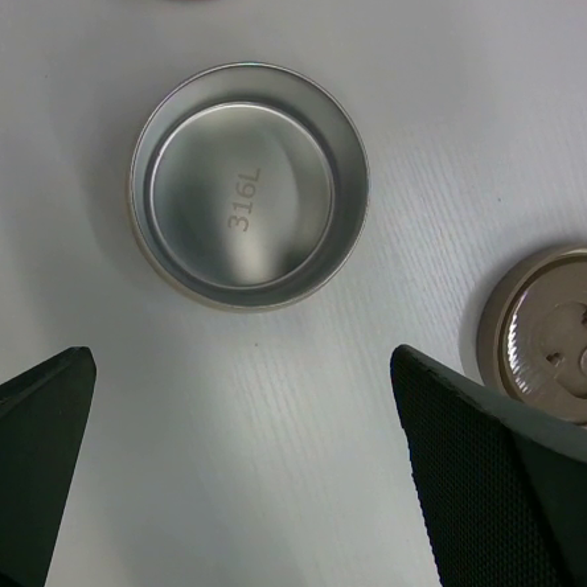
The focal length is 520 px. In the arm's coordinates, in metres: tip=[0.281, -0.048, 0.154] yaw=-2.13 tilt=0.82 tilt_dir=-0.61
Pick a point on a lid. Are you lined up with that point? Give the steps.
Lid: at (563, 335)
Going straight down, the gripper lands at: (226, 315)
Gap right in the image ≈ 0.195 m
Gap up in the image ≈ -0.012 m
Image right, in the arm's axes = (cos(yaw), sin(yaw)) = (cos(-2.13), sin(-2.13)) = (-0.531, -0.848)
Image up, in the arm's axes = (-sin(yaw), cos(yaw)) = (0.848, -0.531)
Move = gap right × image right + gap up × image up = 0.195 × (-0.531, -0.848) + (-0.012) × (0.848, -0.531) = (-0.114, -0.159) m
Goal = tip + move = (0.281, -0.048) + (-0.114, -0.159) = (0.167, -0.207) m
Length of the move = √((-0.114)² + (-0.159)²) = 0.196 m
Lined up (within 0.02 m)? 0.196 ≥ 0.02, so no
